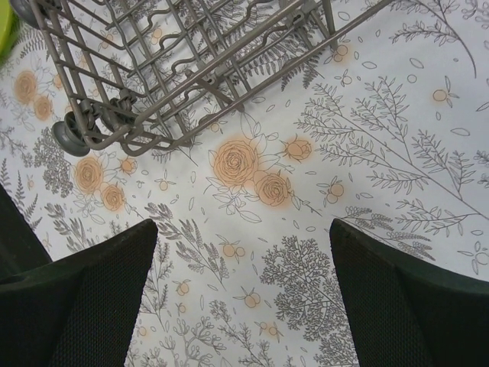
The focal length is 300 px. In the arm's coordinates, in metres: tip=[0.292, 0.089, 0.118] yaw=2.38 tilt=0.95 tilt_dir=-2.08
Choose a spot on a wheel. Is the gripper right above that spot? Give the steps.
Wheel: pixel (72, 136)
Going straight down, the gripper lands at: (285, 213)
Gap right in the picture ≈ -0.125 m
Gap up in the picture ≈ 0.055 m
Picture right, in the arm's axes = (cos(yaw), sin(yaw)) = (cos(2.38), sin(2.38)) = (-0.724, 0.690)
Picture up, in the arm's axes = (-sin(yaw), cos(yaw)) = (-0.690, -0.724)
Move = gap right * picture right + gap up * picture up = -0.125 * (-0.724, 0.690) + 0.055 * (-0.690, -0.724) = (0.053, -0.126) m
New position = tip + move = (0.292, 0.089) + (0.053, -0.126) = (0.345, -0.037) m
Length of the move = sqrt(0.053^2 + (-0.126)^2) = 0.137 m
Lined up (within 0.02 m)? 0.137 >= 0.02, so no
